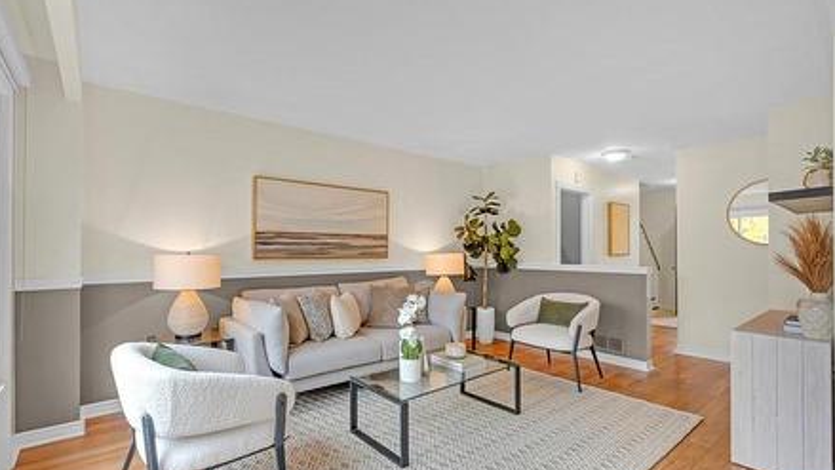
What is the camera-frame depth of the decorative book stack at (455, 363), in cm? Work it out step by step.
Edges: (430, 360), (481, 364)
Actual size parallel to the image plane ~ 36.2 cm
Size in pixels = sqrt((481 - 430)**2 + (364 - 360)**2) = 51 px
Focal length ~ 400 px
Distance from the camera = focal length * actual size / size in pixels = 400 * 36.2 / 51 = 283.9 cm
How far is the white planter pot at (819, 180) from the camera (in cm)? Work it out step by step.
Edges: (802, 180), (833, 178)
Actual size parallel to the image plane ~ 17.2 cm
Size in pixels = sqrt((833 - 802)**2 + (180 - 178)**2) = 31 px
Distance from the camera = focal length * actual size / size in pixels = 400 * 17.2 / 31 = 221.9 cm
